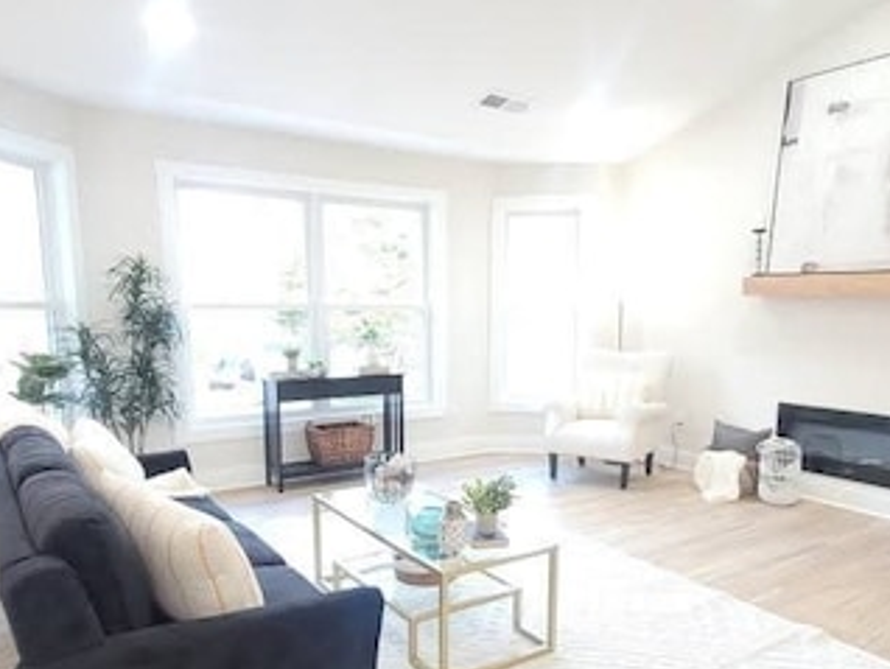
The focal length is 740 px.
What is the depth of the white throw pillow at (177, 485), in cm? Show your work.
Edges: (146, 480), (209, 492)
Actual size ≈ 30.8 cm
Size in the image = √((209 - 146)² + (492 - 480)²) = 64 px
Depth = focal length × actual size / size in the image = 740 × 30.8 / 64 = 356.1 cm
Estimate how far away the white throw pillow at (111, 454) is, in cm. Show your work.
Edges: (73, 421), (144, 483)
Actual size ≈ 33.4 cm
Size in the image = √((144 - 73)² + (483 - 421)²) = 94 px
Depth = focal length × actual size / size in the image = 740 × 33.4 / 94 = 262.9 cm
